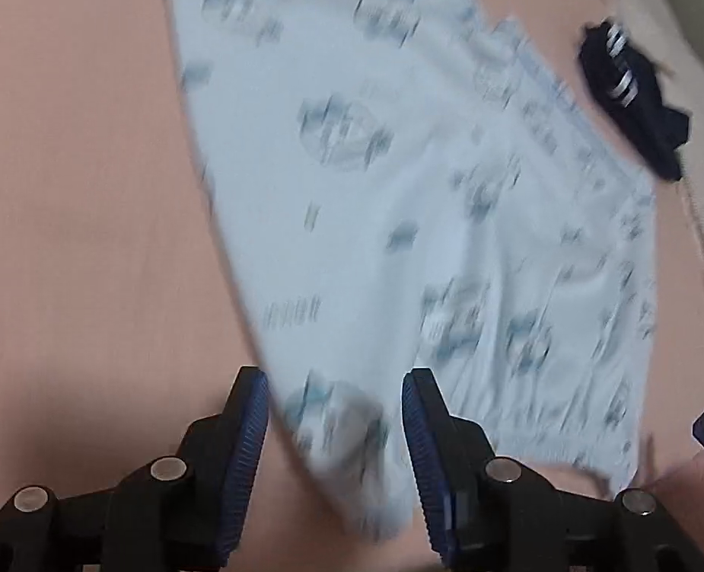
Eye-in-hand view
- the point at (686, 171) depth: 57.2 centimeters
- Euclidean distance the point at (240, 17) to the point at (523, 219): 19.4 centimeters
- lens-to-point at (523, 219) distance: 26.7 centimeters
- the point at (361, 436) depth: 17.7 centimeters
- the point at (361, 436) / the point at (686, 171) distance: 68.3 centimeters
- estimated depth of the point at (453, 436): 9.4 centimeters
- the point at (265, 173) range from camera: 18.0 centimeters
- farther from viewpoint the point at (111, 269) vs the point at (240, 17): the point at (240, 17)
